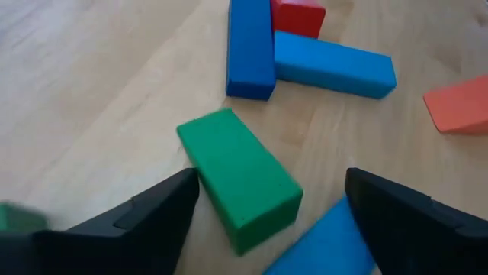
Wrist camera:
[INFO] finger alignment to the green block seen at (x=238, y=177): Left 1.3 centimetres, up 0.8 centimetres.
